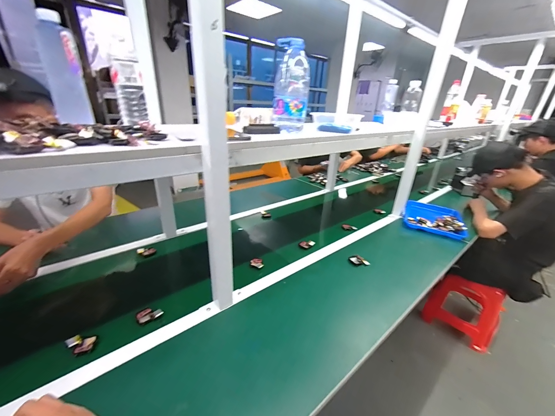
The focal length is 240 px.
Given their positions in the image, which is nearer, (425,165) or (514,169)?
(514,169)

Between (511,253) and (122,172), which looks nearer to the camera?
(122,172)

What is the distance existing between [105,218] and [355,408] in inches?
44.47

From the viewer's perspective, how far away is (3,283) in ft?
1.986

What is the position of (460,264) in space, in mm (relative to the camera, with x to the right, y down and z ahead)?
(1000, 306, 1291)

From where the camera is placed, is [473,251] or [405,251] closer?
[405,251]

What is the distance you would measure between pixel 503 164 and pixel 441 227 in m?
0.405

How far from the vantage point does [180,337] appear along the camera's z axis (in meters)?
0.527

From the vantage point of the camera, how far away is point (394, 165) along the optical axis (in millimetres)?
2095

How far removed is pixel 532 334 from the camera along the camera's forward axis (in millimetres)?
1398

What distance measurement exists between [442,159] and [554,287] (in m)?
1.306

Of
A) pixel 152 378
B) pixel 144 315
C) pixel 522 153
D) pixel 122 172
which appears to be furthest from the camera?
pixel 522 153

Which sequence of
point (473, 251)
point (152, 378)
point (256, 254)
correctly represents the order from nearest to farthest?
point (152, 378) < point (256, 254) < point (473, 251)

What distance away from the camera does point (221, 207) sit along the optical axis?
517 mm

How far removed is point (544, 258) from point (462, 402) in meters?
0.719

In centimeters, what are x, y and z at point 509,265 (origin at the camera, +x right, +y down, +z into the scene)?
(109.4, 27.0, 111.8)

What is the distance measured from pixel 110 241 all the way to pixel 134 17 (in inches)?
30.68

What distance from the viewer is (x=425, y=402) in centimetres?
101.8

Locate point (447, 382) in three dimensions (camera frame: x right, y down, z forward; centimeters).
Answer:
(79.7, 82.2, 111.2)

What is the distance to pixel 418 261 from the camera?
85.6 cm

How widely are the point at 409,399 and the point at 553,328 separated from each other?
1.266m

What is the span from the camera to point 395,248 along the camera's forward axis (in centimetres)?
95.2

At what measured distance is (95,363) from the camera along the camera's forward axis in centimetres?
47.7
